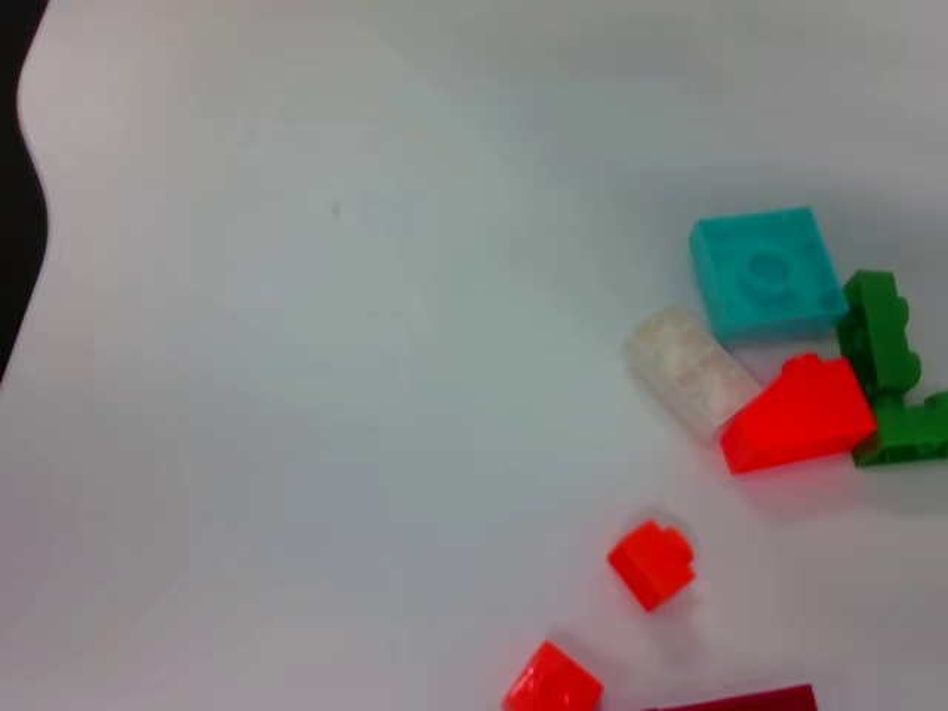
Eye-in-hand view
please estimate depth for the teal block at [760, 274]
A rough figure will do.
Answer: 23 cm.
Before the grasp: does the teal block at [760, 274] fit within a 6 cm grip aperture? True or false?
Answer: True.
